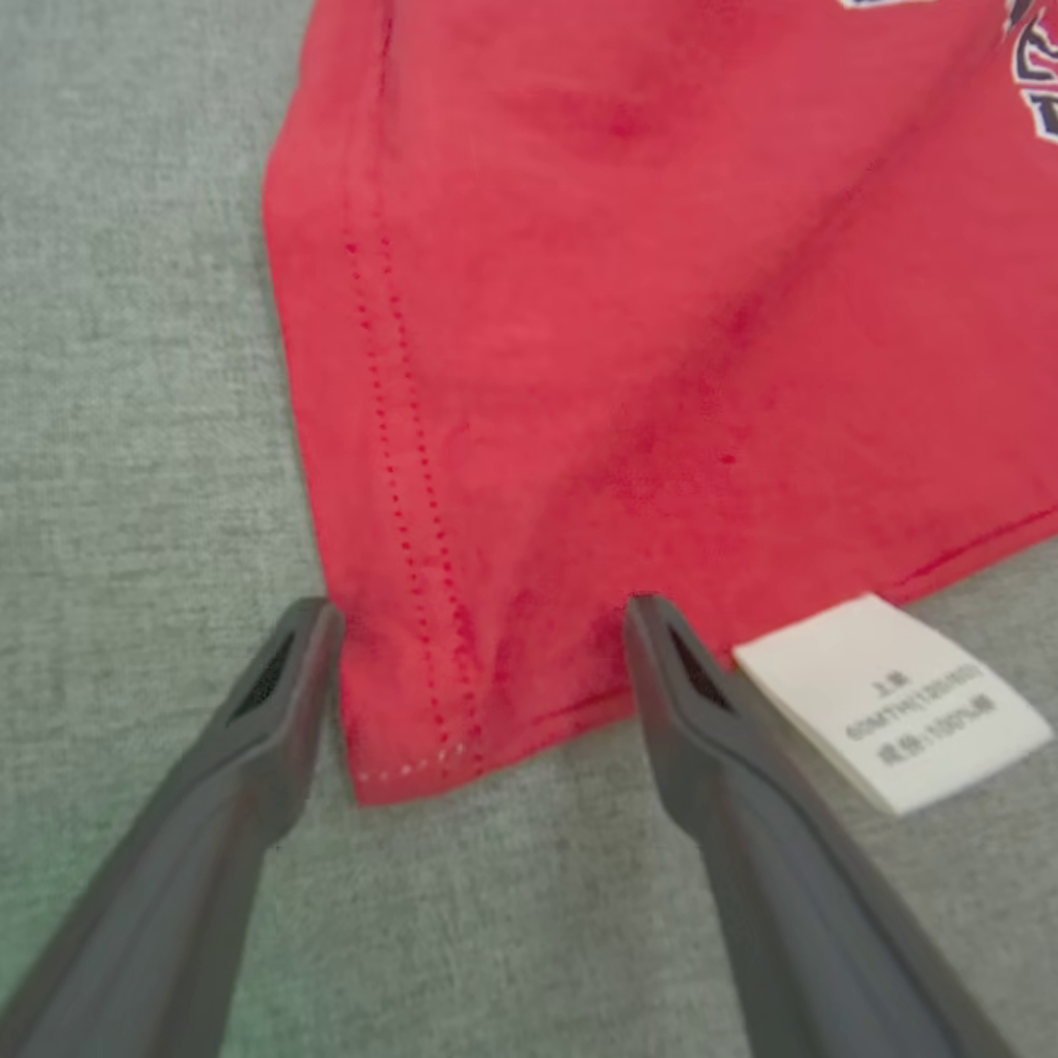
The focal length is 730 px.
Tell me how far into the scene the care label near (891, 707) sits, measured from the camera. A rough figure will do.

Approximately 0.09 meters.

Hey, how wide's the care label near (891, 707)? A rough figure will do.

Looks like 0.03 meters.

